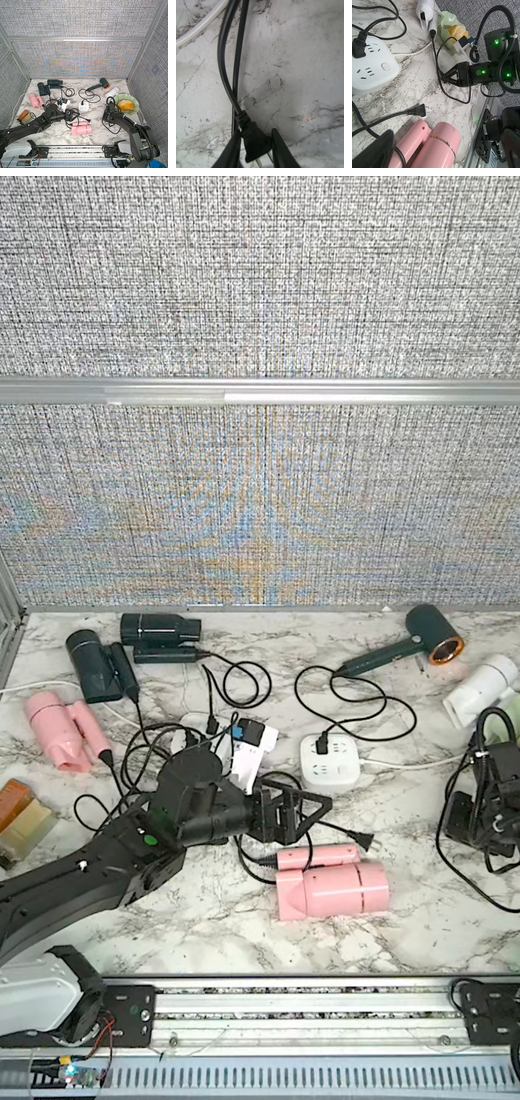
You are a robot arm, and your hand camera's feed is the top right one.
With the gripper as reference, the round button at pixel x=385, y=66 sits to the left.
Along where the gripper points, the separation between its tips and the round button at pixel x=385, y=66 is 141 mm.
